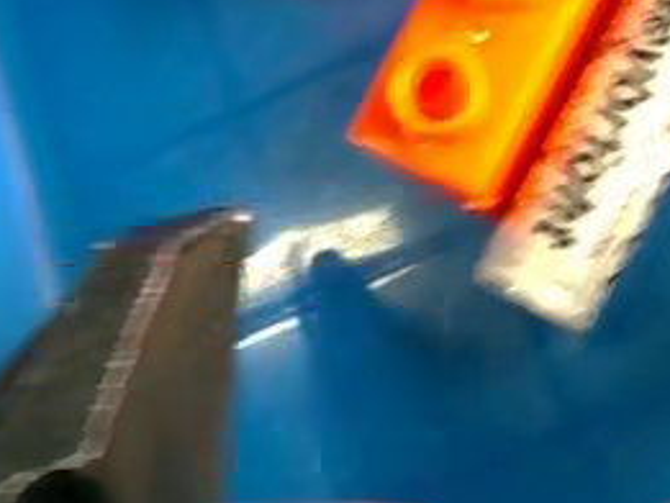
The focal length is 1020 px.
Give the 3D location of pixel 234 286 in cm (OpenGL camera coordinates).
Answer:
(-1.0, -0.4, -10.8)

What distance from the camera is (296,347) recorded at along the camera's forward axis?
123 millimetres

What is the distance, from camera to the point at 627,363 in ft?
0.365

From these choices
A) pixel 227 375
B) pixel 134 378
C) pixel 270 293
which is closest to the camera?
pixel 134 378

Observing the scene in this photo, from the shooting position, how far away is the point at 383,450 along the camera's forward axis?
0.385ft

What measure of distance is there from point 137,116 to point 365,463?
0.053 m

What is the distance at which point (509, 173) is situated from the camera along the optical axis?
0.108 metres

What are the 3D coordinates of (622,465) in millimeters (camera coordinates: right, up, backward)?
(32, -24, -109)

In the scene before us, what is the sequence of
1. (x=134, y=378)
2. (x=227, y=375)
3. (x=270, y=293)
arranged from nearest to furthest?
(x=134, y=378)
(x=227, y=375)
(x=270, y=293)

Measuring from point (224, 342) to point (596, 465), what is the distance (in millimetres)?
43

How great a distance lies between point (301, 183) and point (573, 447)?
45 millimetres

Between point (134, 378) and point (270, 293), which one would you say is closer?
point (134, 378)

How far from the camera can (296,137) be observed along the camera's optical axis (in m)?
0.127

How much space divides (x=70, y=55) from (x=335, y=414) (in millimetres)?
60

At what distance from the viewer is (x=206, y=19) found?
13.2 centimetres

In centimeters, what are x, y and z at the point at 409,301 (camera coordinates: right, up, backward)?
(0.9, -0.6, -12.0)

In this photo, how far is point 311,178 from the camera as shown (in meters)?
0.126

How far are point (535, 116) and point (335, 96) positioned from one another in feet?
0.102

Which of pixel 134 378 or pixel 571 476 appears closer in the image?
pixel 134 378

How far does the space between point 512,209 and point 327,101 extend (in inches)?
1.17

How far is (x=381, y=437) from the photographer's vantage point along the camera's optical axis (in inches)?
4.63

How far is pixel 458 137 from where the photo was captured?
101mm
